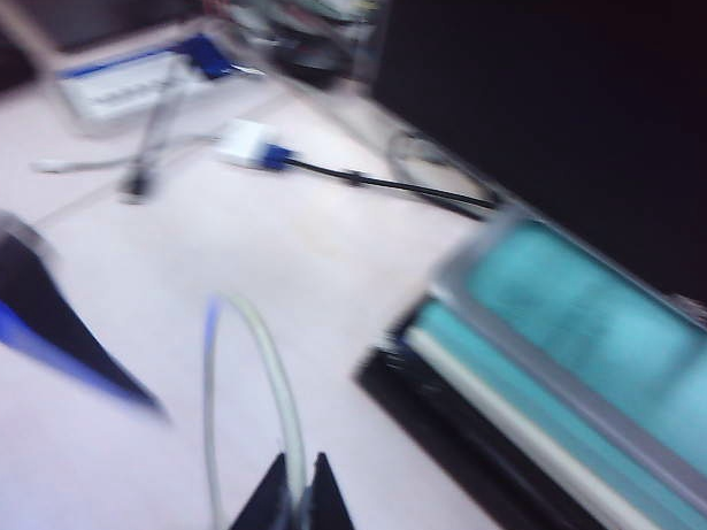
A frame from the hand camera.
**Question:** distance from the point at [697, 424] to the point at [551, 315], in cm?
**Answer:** A string stretched from the point at [697, 424] to the point at [551, 315] would measure 11.6 centimeters.

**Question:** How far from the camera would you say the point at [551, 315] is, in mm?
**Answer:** Measured from the camera, the point at [551, 315] is 395 millimeters away.

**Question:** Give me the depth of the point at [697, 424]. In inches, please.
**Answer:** Along the camera's viewing axis, the point at [697, 424] is 14.0 inches out.

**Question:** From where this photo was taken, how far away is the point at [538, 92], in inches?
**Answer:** The distance from the camera to the point at [538, 92] is 11.5 inches.

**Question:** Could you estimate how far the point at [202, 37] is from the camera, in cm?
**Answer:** Seen from the camera, the point at [202, 37] lies at a depth of 68.0 centimeters.

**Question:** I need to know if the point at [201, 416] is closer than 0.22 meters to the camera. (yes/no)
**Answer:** no

